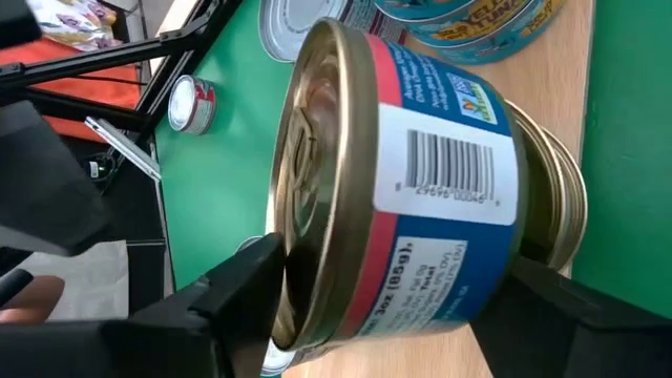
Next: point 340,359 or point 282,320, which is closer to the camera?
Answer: Point 282,320.
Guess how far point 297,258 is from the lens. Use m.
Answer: Approximately 0.091 metres.
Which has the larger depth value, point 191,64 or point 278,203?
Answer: Point 191,64.
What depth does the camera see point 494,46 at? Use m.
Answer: Approximately 0.177 metres.
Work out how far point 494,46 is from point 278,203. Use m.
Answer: Approximately 0.142 metres.
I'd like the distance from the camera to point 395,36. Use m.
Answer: Approximately 0.230 metres.
